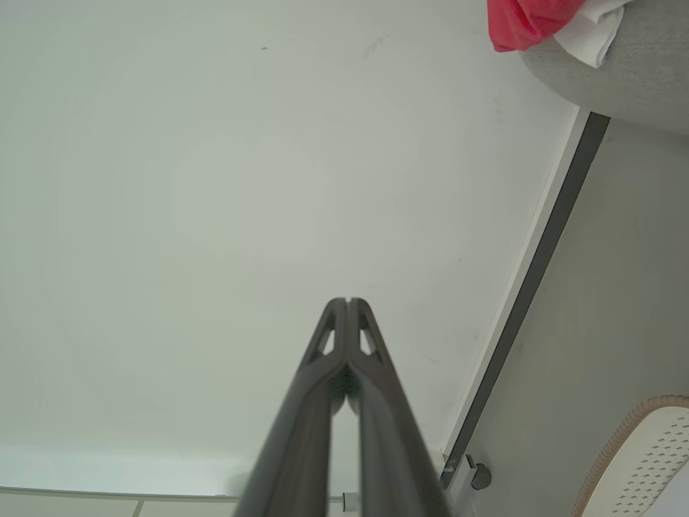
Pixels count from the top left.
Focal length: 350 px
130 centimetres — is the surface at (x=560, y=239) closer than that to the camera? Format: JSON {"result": true}
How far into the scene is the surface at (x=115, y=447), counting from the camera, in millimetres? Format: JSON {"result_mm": 953}
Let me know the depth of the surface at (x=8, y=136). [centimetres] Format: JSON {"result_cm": 57.8}
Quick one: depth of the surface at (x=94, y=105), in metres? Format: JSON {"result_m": 0.569}
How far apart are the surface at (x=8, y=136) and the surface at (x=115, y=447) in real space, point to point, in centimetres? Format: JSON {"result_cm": 83.5}
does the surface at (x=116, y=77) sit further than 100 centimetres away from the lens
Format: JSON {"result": false}
